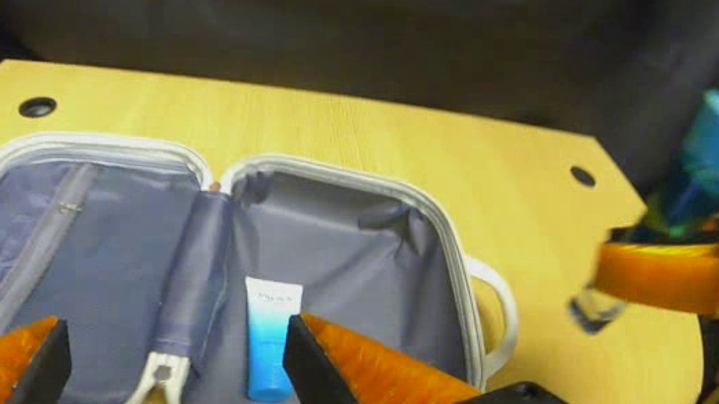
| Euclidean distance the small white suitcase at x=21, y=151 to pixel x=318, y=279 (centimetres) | 29.4 |
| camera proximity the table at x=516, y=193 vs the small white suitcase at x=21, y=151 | small white suitcase |
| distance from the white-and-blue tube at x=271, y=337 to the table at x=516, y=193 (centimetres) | 41.0 |
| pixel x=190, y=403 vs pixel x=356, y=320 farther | pixel x=356, y=320 |
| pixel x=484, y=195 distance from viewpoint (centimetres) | 55.3 |
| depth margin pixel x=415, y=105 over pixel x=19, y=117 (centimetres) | 26.8 |
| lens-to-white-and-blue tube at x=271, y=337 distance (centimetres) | 29.5 |
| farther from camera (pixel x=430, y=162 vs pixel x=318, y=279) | pixel x=430, y=162 |
